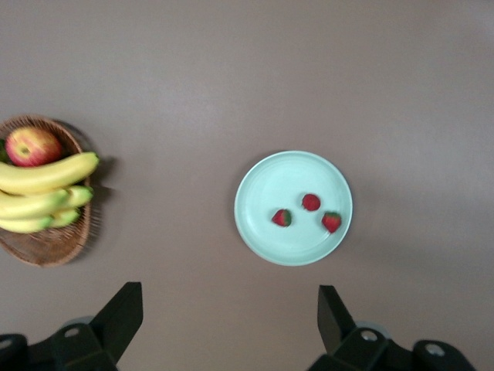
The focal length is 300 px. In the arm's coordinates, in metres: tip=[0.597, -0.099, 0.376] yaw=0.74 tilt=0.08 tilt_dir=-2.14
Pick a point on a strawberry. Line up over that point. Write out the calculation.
Strawberry: at (332, 219)
Going straight down, the gripper lands at: (260, 200)
Offset right in the image ≈ 0.119 m
Offset up in the image ≈ -0.028 m
Image right, in the arm's axes = (cos(yaw), sin(yaw)) = (cos(0.74), sin(0.74)) = (0.738, 0.674)
Image up, in the arm's axes = (-sin(yaw), cos(yaw)) = (-0.674, 0.738)
Move = offset right · image right + offset up · image up = 0.119 · (0.738, 0.674) + (-0.028) · (-0.674, 0.738) = (0.107, 0.060) m
Target = tip + move = (0.597, -0.099) + (0.107, 0.060) = (0.704, -0.039) m
Length of the move = √(0.107² + 0.060²) = 0.123 m
Lined up before the move (within 0.02 m)? 0.123 ≥ 0.02, so no
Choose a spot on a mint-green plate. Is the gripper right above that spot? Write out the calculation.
Mint-green plate: at (276, 183)
Going straight down, the gripper lands at: (260, 200)
Offset right in the image ≈ 0.030 m
Offset up in the image ≈ 0.031 m
Image right, in the arm's axes = (cos(yaw), sin(yaw)) = (cos(0.74), sin(0.74)) = (0.738, 0.674)
Image up, in the arm's axes = (-sin(yaw), cos(yaw)) = (-0.674, 0.738)
Move = offset right · image right + offset up · image up = 0.030 · (0.738, 0.674) + 0.031 · (-0.674, 0.738) = (0.001, 0.043) m
Target = tip + move = (0.597, -0.099) + (0.001, 0.043) = (0.598, -0.056) m
Length of the move = √(0.001² + 0.043²) = 0.043 m
Lined up (within 0.02 m)? 0.043 ≥ 0.02, so no
